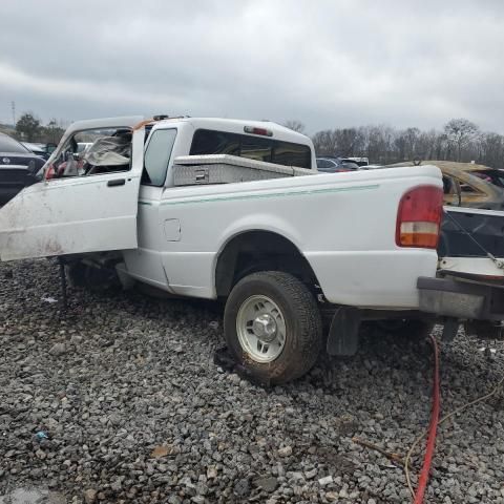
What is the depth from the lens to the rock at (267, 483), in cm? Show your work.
Opposite edges: (255, 483), (279, 483)
Real size parallel to the image plane ≈ 12.4 cm
Size in the image = 279 − 255 = 24 px
Focal length ≈ 510 px
Depth = focal length × real size / size in the image = 510 × 12.4 / 24 = 263.5 cm
